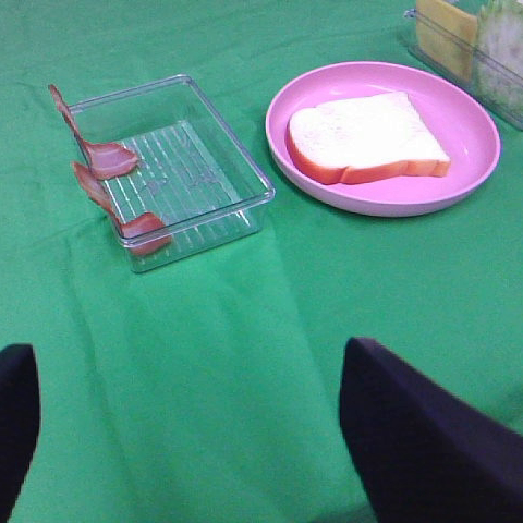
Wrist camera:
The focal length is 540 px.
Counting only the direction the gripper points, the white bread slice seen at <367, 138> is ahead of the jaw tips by 40.1 cm.
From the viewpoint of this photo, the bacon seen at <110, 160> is 53.3 cm away.
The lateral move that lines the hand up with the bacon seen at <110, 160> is 7.0 cm left.
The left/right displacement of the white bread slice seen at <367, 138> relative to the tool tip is 17.4 cm right.
